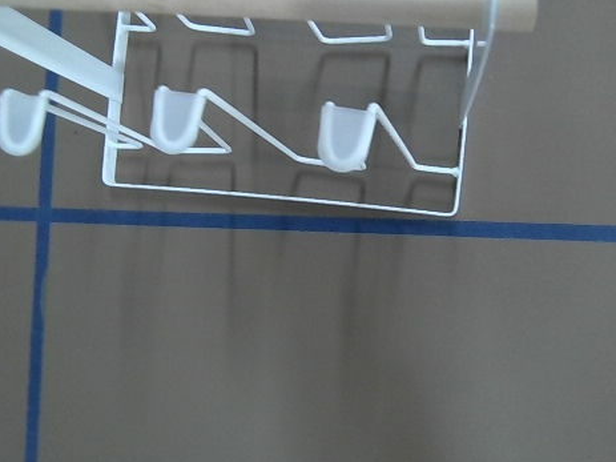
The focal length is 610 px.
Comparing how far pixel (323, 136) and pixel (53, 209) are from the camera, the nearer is pixel (323, 136).
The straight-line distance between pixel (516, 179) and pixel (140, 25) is 262 mm.
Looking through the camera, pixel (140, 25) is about 406 mm away.
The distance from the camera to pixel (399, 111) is 379 mm.
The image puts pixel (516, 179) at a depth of 366 mm.
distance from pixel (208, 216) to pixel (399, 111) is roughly 140 mm
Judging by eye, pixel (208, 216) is 401 mm from the camera.
